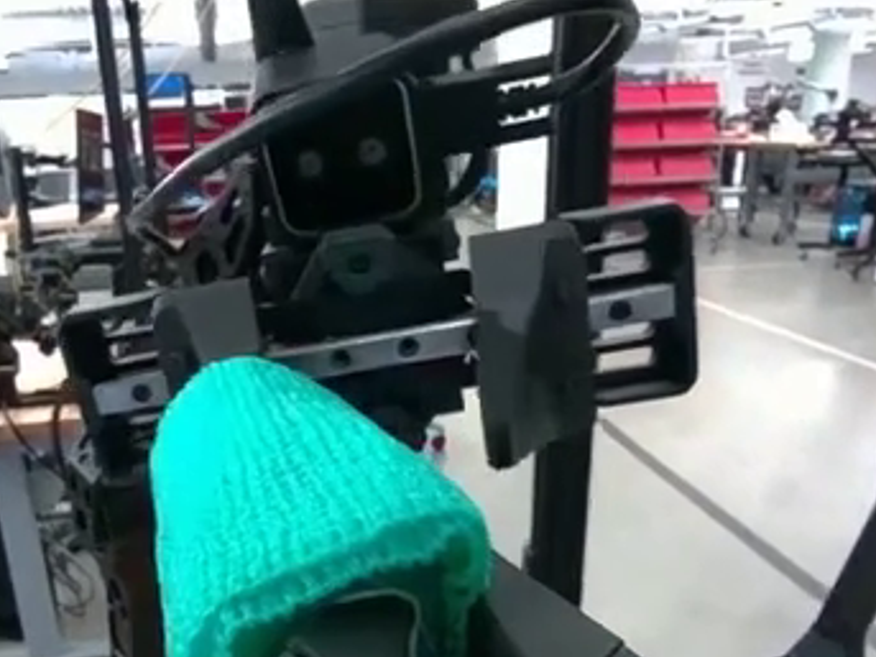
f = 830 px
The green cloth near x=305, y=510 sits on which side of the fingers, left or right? The side of the gripper that the green cloth near x=305, y=510 is on is the left.
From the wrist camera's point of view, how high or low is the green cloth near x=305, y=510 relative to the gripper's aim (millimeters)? To line the gripper up with the green cloth near x=305, y=510 in its own frame, it must move 17 mm up.
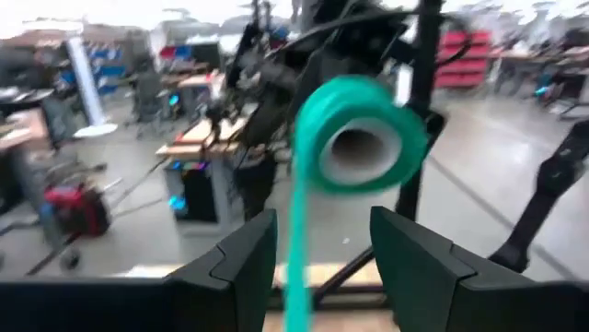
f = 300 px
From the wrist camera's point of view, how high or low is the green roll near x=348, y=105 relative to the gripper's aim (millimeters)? To line the gripper up with the green roll near x=348, y=105 in its own frame, it must move 41 mm up.
